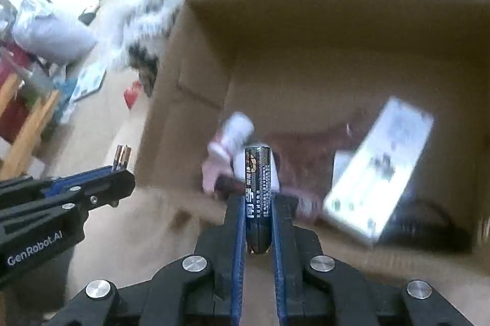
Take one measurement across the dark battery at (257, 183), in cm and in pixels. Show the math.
Physical size ≈ 4.2 cm
Endpoints: (257, 254), (258, 145)
Size in pixels = sqrt((258 - 257)^2 + (254 - 145)^2) = 109 px
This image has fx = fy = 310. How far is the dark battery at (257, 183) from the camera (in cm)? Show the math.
Distance from the camera = focal length * physical size / size in pixels = 310 * 4.2 / 109 = 11.9 cm
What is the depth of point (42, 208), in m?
0.120
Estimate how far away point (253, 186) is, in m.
0.117
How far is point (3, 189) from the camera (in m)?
0.150
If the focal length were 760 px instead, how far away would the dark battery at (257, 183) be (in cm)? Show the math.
Distance from the camera = focal length * physical size / size in pixels = 760 * 4.2 / 109 = 29.3 cm
